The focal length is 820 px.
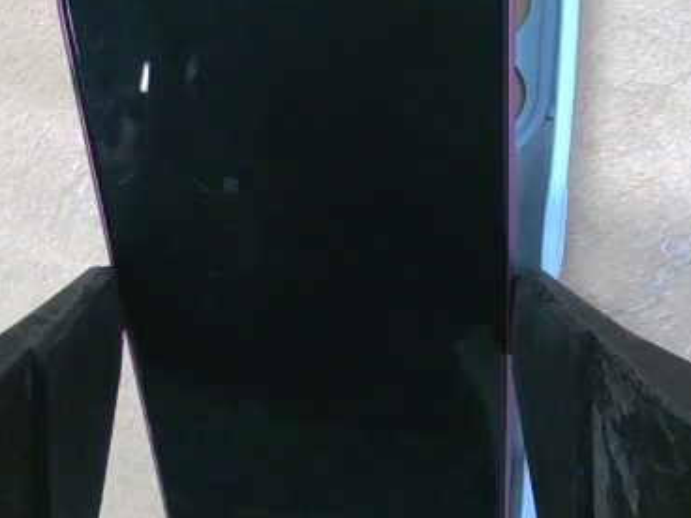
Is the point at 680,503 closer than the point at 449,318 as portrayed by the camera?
Yes

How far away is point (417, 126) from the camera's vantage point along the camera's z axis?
127 mm

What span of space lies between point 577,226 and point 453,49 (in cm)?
5.3

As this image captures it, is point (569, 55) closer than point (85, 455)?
No

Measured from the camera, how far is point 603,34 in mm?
146

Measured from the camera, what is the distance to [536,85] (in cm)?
14.7

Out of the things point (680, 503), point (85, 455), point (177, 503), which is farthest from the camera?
point (177, 503)

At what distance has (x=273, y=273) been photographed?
0.14 metres

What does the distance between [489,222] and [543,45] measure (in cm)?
3.6

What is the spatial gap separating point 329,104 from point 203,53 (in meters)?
0.02

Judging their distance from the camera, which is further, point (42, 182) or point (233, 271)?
point (42, 182)

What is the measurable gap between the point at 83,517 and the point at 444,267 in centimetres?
6.8

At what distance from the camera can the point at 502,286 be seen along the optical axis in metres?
0.14

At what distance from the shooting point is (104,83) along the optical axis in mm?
127

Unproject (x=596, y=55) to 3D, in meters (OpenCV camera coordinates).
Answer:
(0.046, -0.037, 0.147)

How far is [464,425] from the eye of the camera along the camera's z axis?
0.15 metres

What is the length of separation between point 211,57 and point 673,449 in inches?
3.32

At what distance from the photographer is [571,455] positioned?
0.11m

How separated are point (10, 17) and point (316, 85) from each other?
8.0 cm

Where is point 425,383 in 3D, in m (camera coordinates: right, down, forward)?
(0.014, 0.022, 0.149)

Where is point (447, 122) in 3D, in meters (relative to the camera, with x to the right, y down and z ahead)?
(0.016, -0.021, 0.127)

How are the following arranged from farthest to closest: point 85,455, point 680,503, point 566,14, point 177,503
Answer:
1. point 177,503
2. point 566,14
3. point 85,455
4. point 680,503

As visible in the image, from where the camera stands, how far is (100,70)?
0.13 metres
